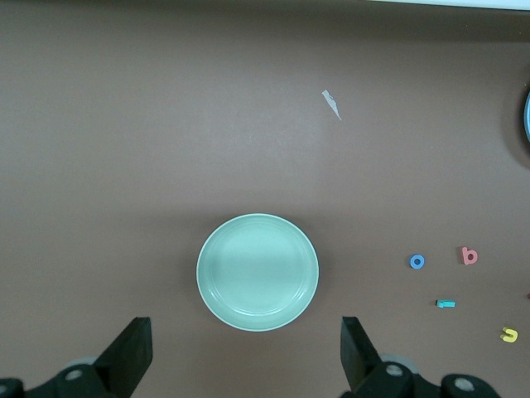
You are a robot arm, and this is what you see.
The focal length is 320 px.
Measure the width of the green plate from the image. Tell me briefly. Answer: The true width of the green plate is 199 mm.
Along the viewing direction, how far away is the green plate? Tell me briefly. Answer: The green plate sits 545 mm from the camera.
